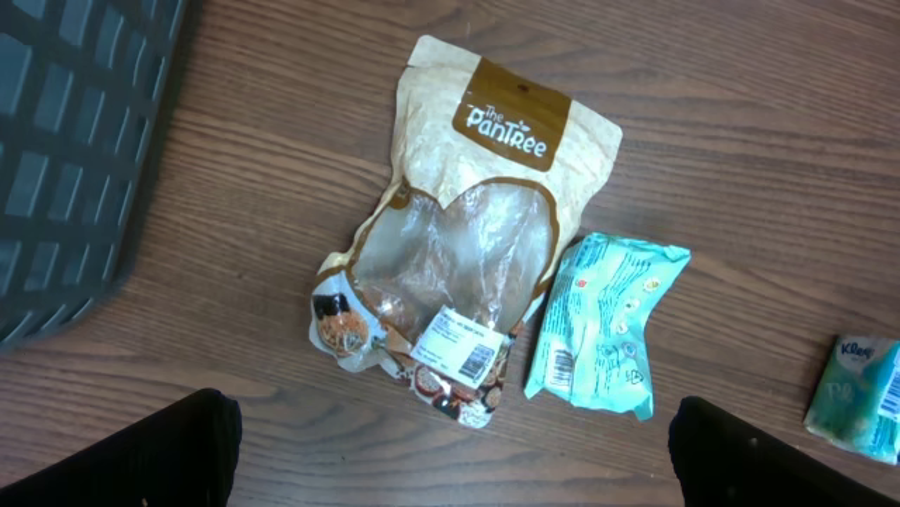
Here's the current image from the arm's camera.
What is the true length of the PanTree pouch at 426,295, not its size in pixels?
Around 21.1 centimetres.
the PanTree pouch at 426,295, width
Around 12.0 centimetres.
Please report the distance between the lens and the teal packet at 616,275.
Around 28.8 centimetres.
